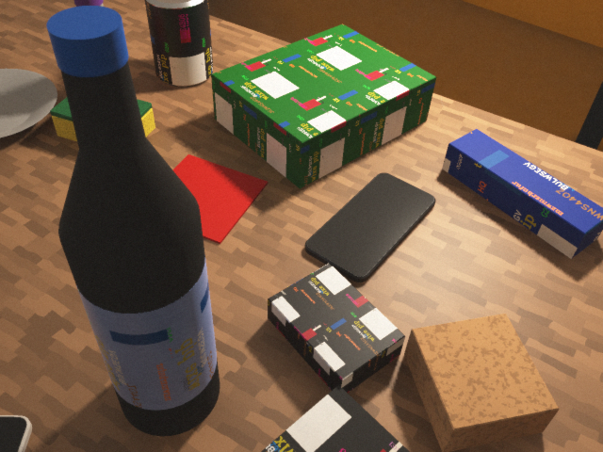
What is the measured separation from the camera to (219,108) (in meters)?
0.690

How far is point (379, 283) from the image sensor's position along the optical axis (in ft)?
1.782

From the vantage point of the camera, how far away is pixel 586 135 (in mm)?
2077

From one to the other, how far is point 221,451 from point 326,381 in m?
0.094

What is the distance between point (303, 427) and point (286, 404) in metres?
0.040

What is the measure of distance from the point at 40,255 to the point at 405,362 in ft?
1.127

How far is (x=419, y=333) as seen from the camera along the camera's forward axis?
0.461 meters

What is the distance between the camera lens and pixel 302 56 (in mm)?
702

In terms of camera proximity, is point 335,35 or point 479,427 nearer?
point 479,427

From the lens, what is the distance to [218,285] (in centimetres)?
53.5

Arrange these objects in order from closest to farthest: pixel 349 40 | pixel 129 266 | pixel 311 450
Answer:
pixel 129 266
pixel 311 450
pixel 349 40

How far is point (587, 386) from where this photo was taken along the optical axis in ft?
1.565

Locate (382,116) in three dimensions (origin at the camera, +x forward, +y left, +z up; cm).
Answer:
(65.4, -8.9, 12.0)

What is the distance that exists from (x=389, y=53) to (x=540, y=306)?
1.148 ft

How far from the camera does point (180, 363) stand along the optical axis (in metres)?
0.376

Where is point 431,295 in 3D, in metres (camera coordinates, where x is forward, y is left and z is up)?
(0.536, -0.117, -0.062)

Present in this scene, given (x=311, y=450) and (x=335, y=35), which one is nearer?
(x=311, y=450)
